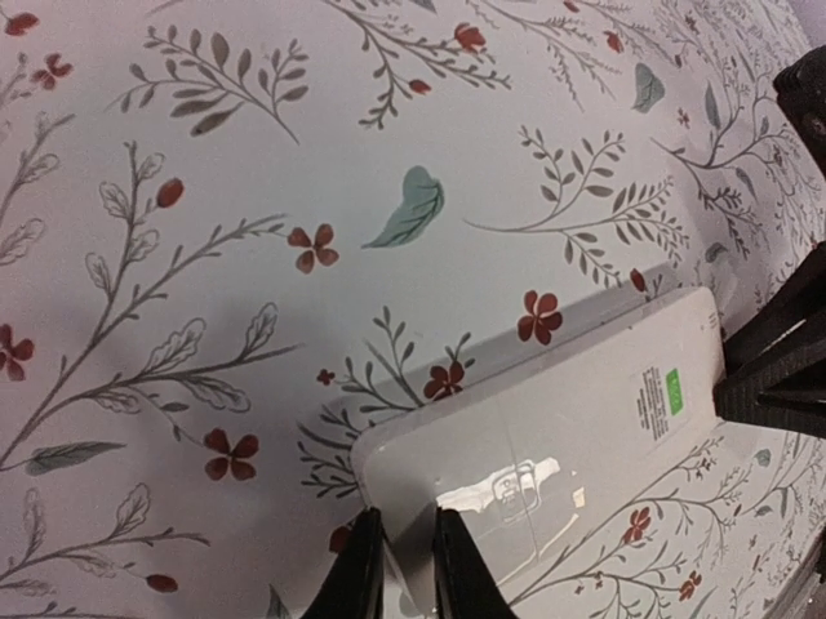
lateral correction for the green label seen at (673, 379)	Right by 84 mm
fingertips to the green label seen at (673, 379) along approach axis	39 mm
